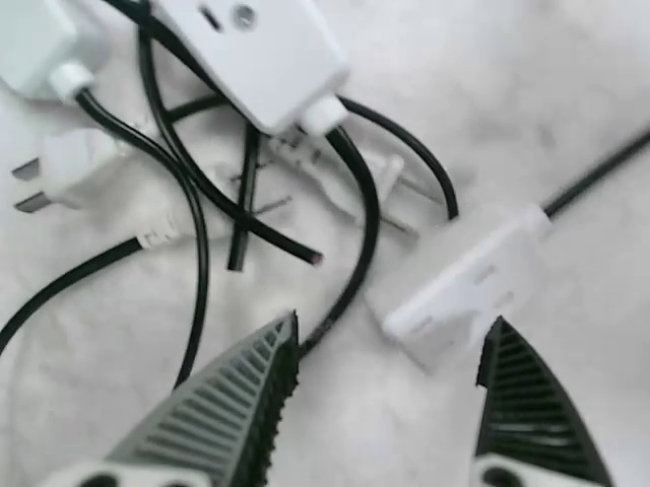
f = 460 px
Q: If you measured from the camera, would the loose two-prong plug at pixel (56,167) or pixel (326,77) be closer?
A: pixel (326,77)
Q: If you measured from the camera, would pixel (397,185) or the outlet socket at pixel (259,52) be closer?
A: the outlet socket at pixel (259,52)
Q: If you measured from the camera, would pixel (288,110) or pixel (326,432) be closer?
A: pixel (288,110)
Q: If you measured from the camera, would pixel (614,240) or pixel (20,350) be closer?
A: pixel (614,240)
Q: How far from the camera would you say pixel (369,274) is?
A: roughly 144 millimetres
